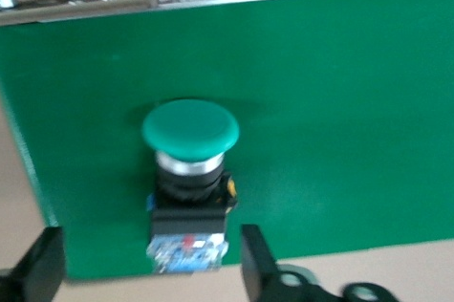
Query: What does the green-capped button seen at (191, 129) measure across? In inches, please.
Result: 1.1 in
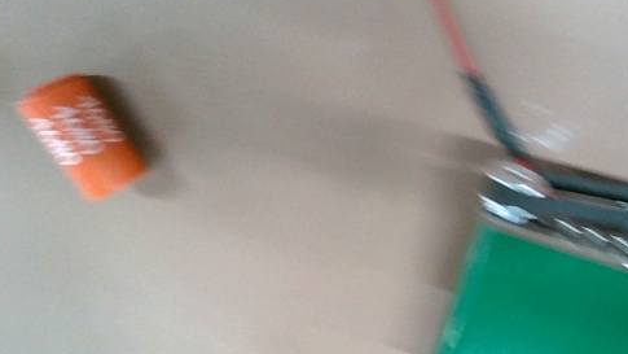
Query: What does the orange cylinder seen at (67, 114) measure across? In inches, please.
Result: 1.9 in
